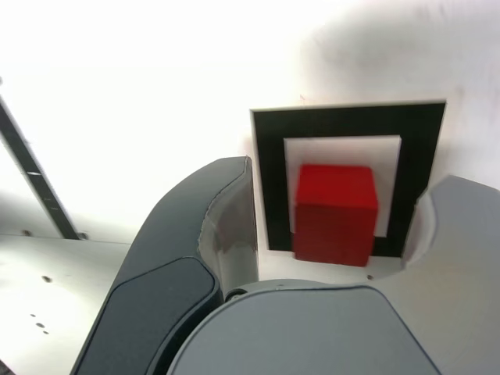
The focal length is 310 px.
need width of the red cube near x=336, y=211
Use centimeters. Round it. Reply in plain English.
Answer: That'd be about 4 cm.
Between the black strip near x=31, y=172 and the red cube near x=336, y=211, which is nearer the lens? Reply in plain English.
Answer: The red cube is nearer the lens.
